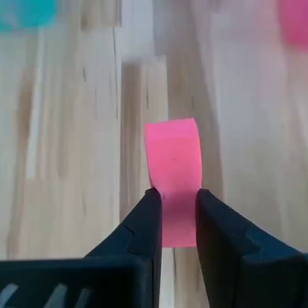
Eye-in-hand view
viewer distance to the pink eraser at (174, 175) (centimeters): 9.9
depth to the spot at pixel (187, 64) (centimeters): 26.1
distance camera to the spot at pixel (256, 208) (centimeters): 22.3
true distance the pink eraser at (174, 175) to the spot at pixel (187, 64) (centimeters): 18.8
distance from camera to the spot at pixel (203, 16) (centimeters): 27.2
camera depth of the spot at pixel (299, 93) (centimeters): 24.4
